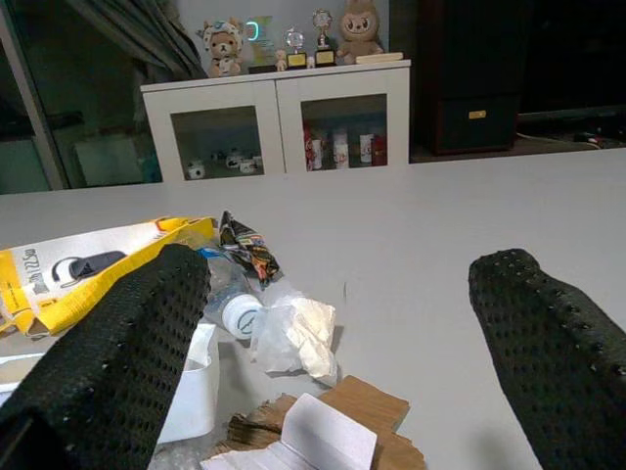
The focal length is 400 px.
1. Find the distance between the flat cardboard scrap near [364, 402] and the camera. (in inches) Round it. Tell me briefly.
9 in, roughly.
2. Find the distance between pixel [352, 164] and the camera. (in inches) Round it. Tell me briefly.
47 in, roughly.
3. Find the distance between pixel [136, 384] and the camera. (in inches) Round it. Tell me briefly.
3 in, roughly.
